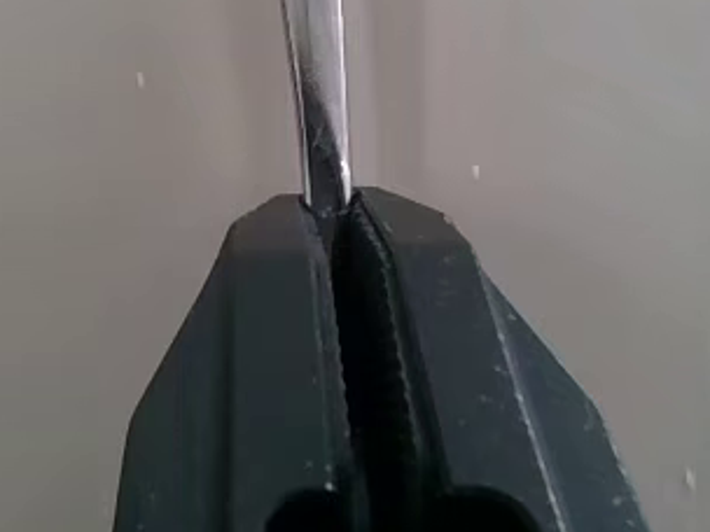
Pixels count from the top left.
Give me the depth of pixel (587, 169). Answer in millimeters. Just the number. 111
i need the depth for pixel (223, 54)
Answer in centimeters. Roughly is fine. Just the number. 11
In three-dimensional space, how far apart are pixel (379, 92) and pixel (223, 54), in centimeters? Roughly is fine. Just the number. 2
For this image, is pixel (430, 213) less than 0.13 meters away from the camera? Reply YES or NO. YES
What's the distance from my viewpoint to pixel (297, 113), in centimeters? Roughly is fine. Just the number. 11
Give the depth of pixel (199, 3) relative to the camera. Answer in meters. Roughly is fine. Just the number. 0.11
